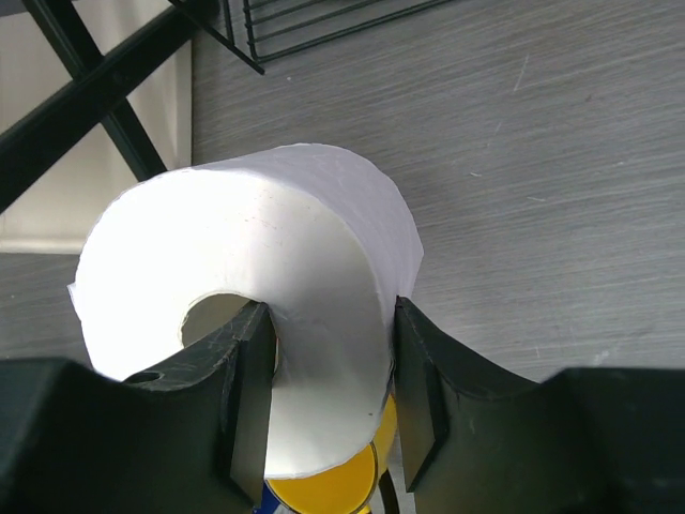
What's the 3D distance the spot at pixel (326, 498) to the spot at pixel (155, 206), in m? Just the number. 0.256
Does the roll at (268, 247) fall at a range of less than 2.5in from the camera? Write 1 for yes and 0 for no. 0
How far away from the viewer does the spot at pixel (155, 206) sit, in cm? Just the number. 11.9
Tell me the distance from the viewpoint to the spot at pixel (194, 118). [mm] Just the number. 400
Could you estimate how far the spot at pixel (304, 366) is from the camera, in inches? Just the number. 5.1
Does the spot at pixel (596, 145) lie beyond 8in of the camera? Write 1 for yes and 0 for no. 1
